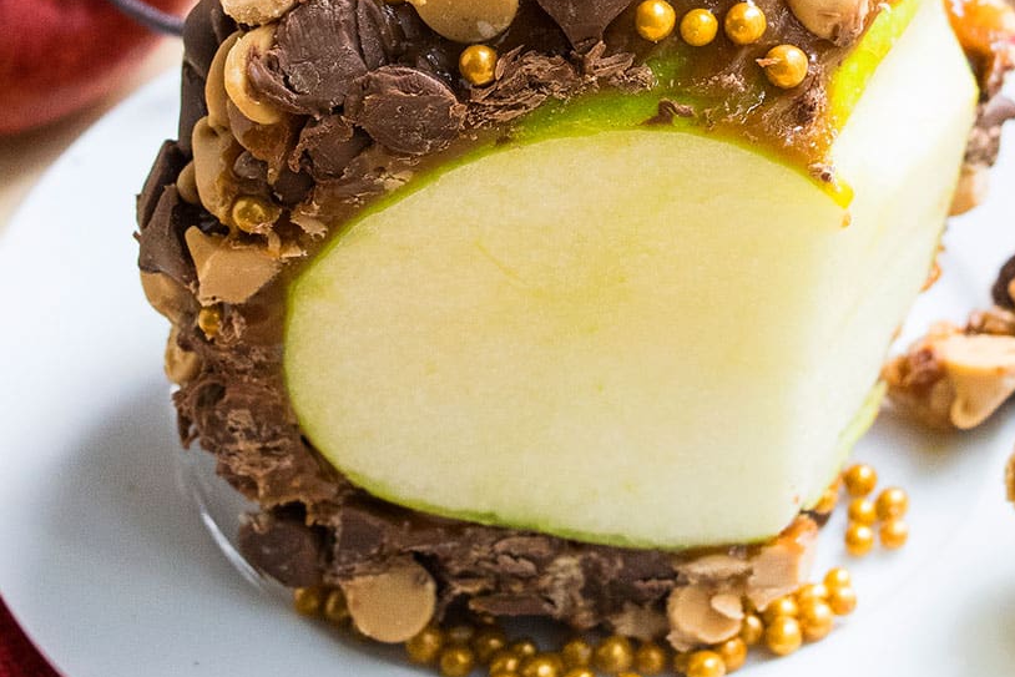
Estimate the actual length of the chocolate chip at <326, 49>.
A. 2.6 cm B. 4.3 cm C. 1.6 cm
C. 1.6 cm
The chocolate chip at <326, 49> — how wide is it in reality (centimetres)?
1.0 cm
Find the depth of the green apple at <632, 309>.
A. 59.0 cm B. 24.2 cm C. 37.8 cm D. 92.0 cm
C. 37.8 cm
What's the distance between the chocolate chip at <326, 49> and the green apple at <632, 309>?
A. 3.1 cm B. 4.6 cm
B. 4.6 cm
